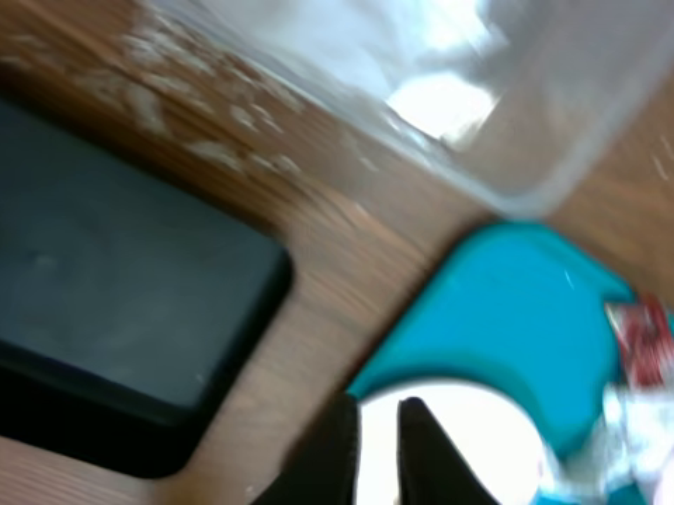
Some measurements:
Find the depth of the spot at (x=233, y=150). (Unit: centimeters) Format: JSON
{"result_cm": 27.0}
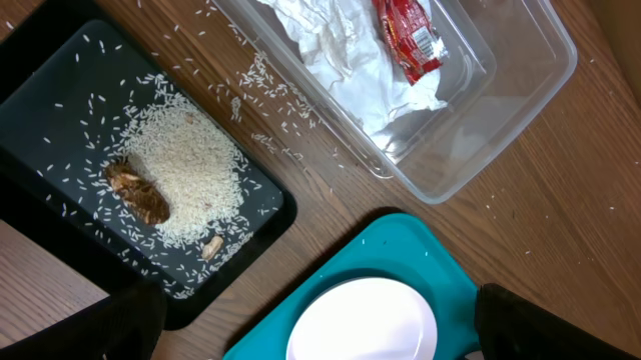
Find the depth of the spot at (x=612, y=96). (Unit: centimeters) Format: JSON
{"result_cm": 41.1}
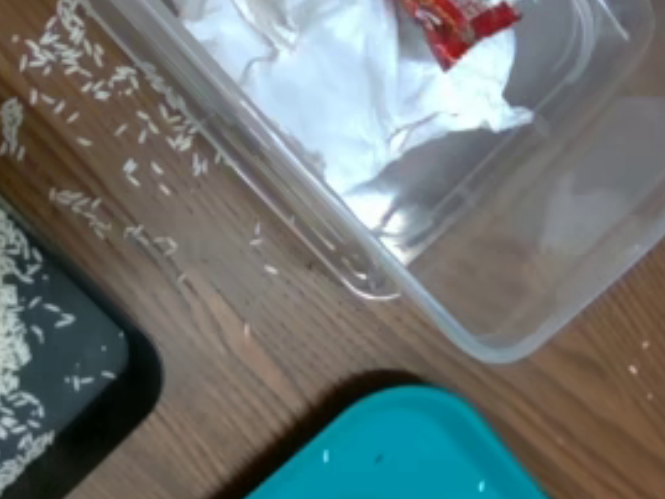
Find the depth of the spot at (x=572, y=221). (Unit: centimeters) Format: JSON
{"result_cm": 33.0}
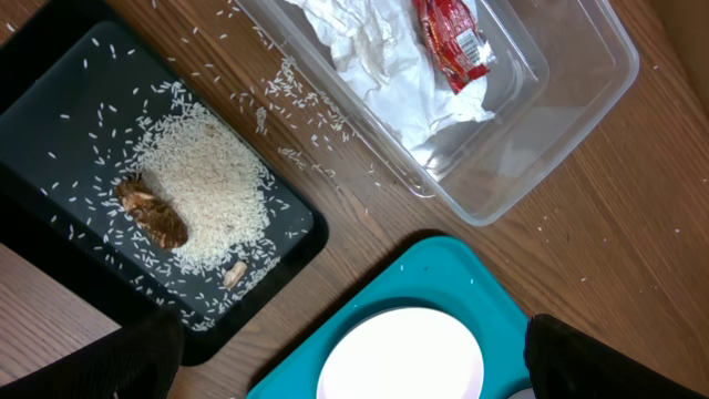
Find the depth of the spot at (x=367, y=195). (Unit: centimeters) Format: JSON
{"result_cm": 35.8}
